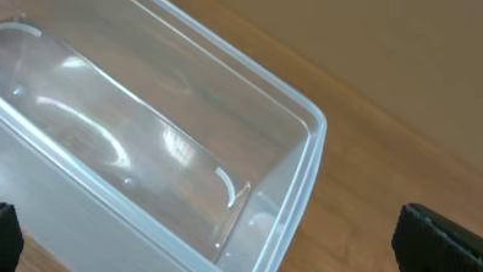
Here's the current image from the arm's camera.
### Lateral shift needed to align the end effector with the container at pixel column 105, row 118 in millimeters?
left: 92

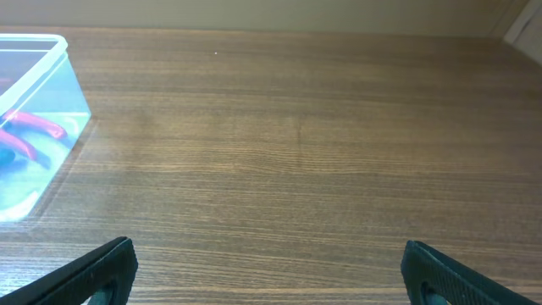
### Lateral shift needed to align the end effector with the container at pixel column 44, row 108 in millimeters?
left: 234

